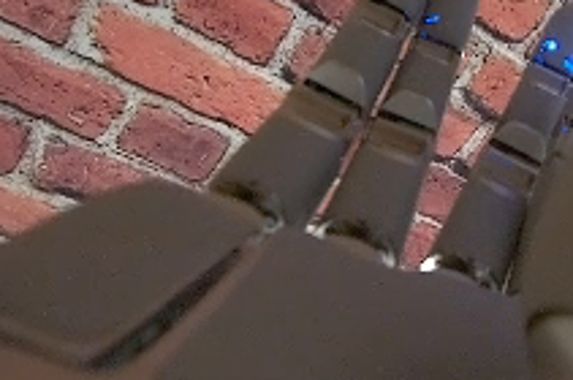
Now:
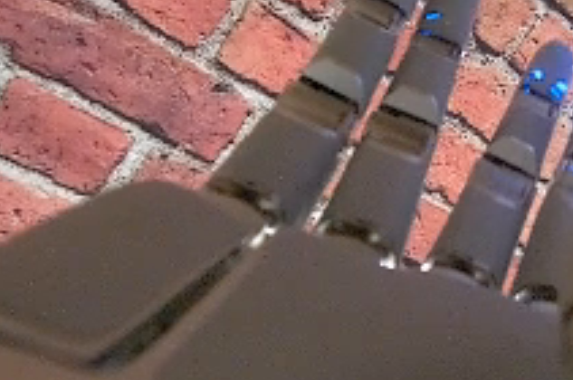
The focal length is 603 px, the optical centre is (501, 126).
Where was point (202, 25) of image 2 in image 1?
out of view
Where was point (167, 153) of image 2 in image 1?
[321, 29]
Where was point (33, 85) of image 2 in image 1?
out of view
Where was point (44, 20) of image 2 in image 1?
out of view
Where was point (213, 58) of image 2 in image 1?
out of view
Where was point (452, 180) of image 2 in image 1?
hidden
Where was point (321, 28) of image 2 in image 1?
out of view
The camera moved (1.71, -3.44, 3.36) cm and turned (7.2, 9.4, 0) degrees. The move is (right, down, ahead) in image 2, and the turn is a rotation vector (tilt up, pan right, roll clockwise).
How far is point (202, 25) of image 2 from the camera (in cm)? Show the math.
Same point in image 1: out of view, so can't triangulate
Depth by eye ≈ 45.0 cm
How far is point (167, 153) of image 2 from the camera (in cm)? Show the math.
Same point in image 1: (321, 29)
Lens distortion: small, but non-square pixels can throw off triangulation
Depth by eye ≈ 47.5 cm
